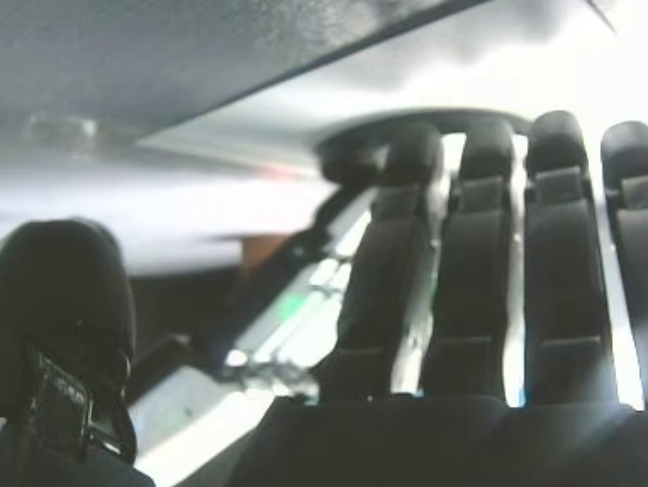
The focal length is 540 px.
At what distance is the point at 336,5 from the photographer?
0.133m

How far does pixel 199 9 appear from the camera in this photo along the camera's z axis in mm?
134

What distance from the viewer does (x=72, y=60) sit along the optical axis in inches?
6.21

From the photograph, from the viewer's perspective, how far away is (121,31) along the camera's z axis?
5.61 inches

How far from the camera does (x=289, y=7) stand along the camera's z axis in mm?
133

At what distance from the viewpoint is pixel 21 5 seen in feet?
0.424

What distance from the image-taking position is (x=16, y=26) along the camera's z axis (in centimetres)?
13.9
